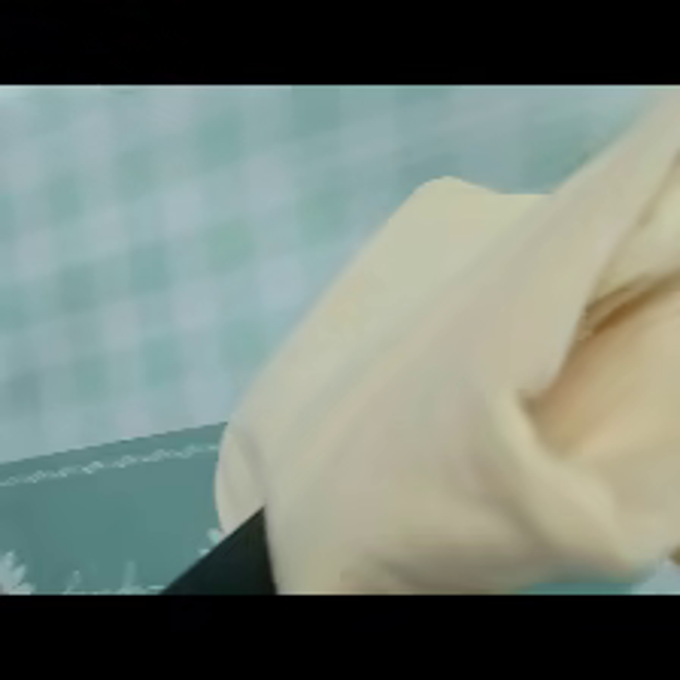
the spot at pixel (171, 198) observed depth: 0.561 m
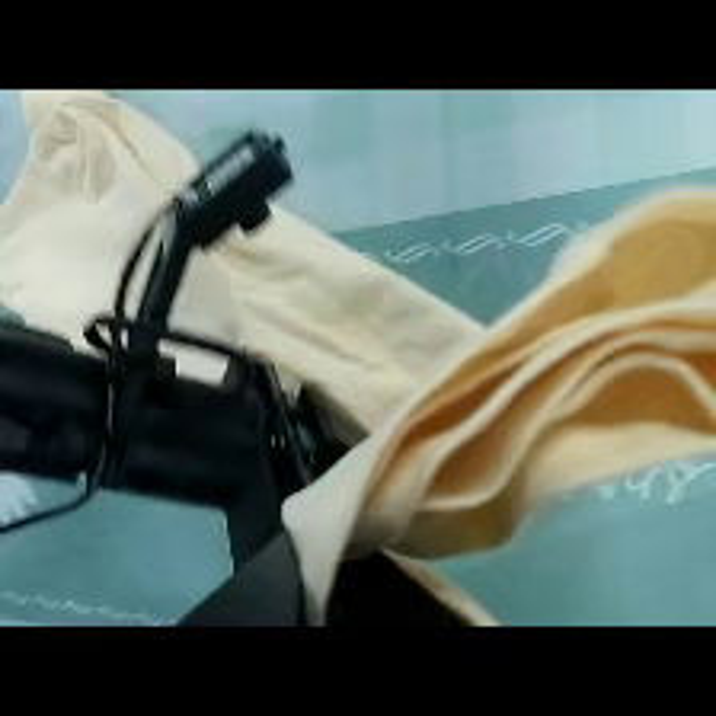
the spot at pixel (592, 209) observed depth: 0.357 m
